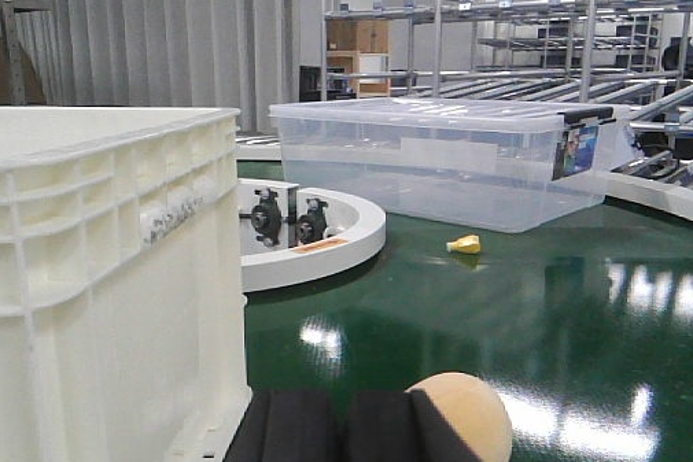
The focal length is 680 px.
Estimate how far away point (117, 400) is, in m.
0.33
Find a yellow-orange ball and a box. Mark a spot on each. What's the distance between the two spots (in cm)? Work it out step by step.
Yellow-orange ball: at (474, 413), depth ≈ 40.4 cm
Box: at (65, 325), depth ≈ 26.0 cm
Offset across the image ≈ 19.6 cm
Depth offset = 40.4 - 26.0 = 14.4 cm
Total distance = sqrt(offset across the image^2 + depth offset^2) = sqrt(19.6^2 + 14.4^2) = 24.3 cm
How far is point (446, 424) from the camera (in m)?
0.10
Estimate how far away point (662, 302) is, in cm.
75.0
